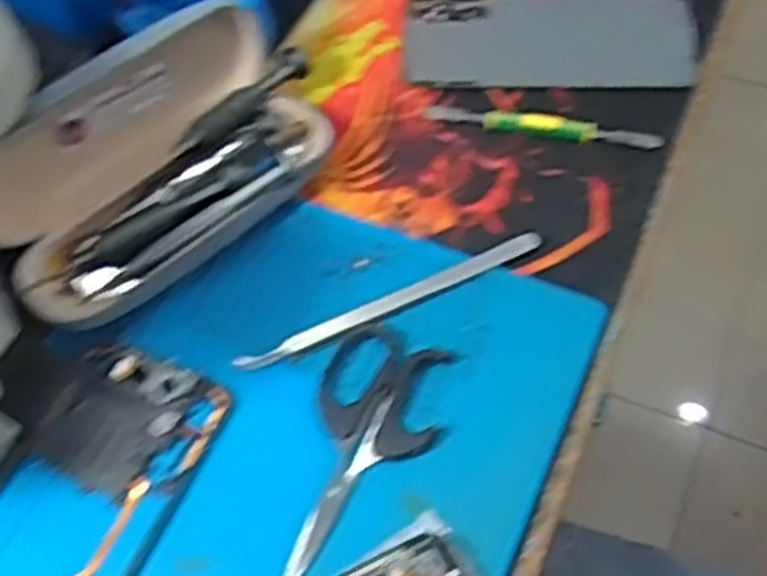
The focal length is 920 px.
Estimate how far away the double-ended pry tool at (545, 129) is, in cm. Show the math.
Opposite edges: (427, 110), (665, 142)
Physical size across the line of sight: about 12.5 cm
Apparent size = sqrt((665 - 427)^2 + (142 - 110)^2) = 240 px
Depth = focal length * physical size / apparent size = 920 * 12.5 / 240 = 47.9 cm
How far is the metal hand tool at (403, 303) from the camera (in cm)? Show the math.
Opposite edges: (239, 369), (541, 237)
Physical size across the line of sight: about 15.2 cm
Apparent size = sqrt((541 - 239)^2 + (369 - 237)^2) = 330 px
Depth = focal length * physical size / apparent size = 920 * 15.2 / 330 = 42.4 cm
